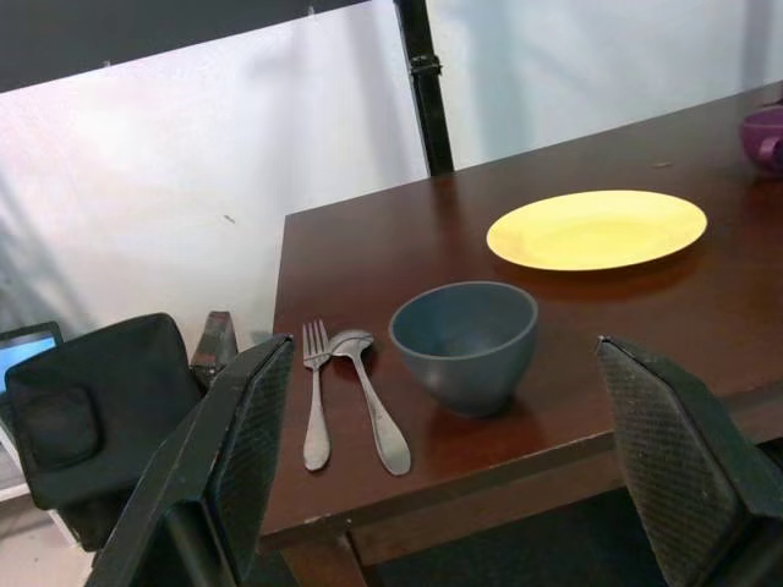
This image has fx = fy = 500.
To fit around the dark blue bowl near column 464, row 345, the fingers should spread 9.1 centimeters.
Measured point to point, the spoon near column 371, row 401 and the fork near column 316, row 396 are 4.8 centimeters apart.
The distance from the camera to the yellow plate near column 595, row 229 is 51.3 centimeters.
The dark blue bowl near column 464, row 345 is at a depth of 34.3 centimeters.
